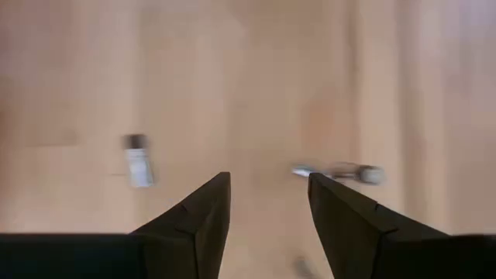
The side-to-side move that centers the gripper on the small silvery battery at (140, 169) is 4 inches to the left.
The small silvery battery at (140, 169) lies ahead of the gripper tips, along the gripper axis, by 3 inches.
